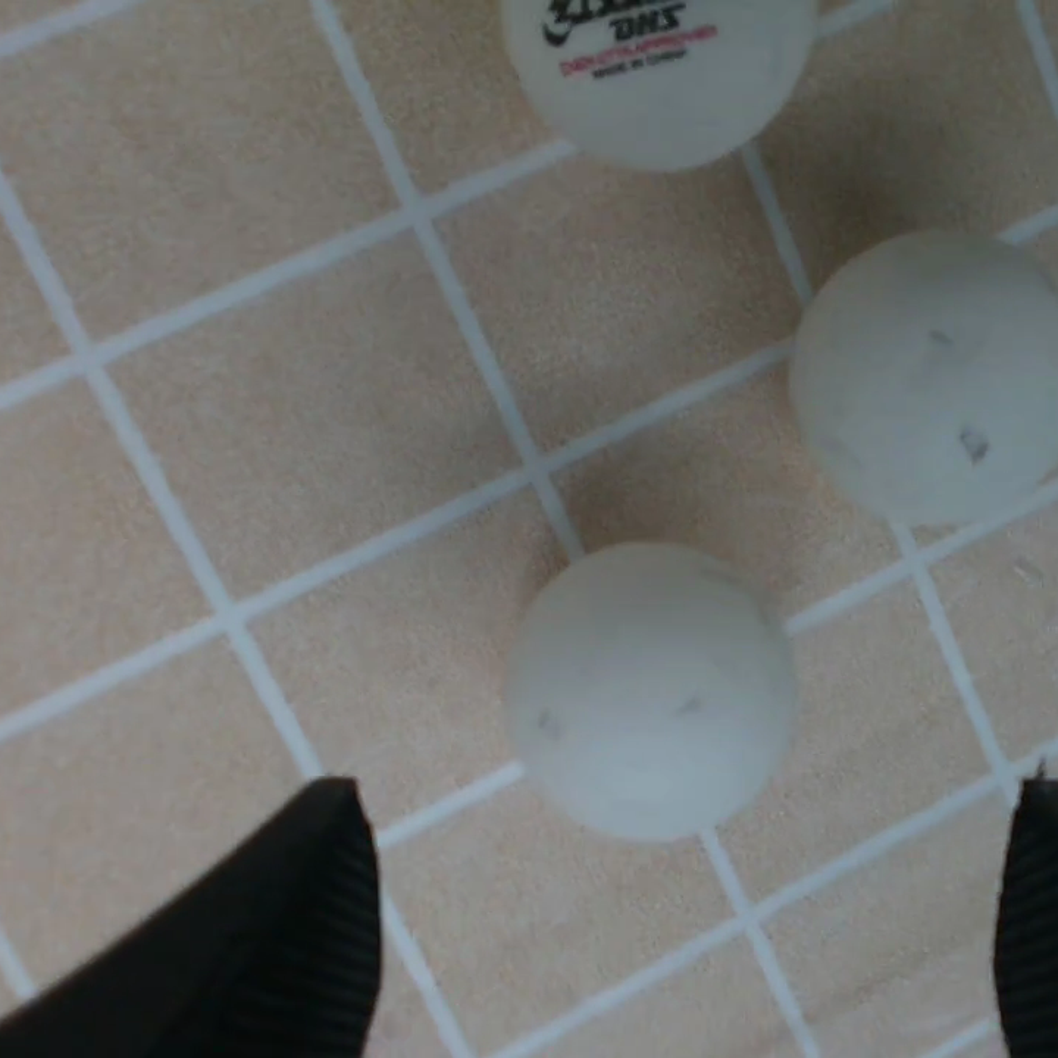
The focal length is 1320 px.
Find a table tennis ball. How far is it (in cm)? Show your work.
Location: (650, 688)
Opposite edges: (544, 589), (752, 797)
Size in pixels = √((752 − 544)² + (797 − 589)²) = 294 px
Real size ≈ 3.8 cm
Depth = focal length × real size ÷ size in pixels = 1320 × 3.8 ÷ 294 = 17.1 cm
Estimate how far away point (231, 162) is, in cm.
18.1
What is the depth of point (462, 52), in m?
0.186
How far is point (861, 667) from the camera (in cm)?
21.0
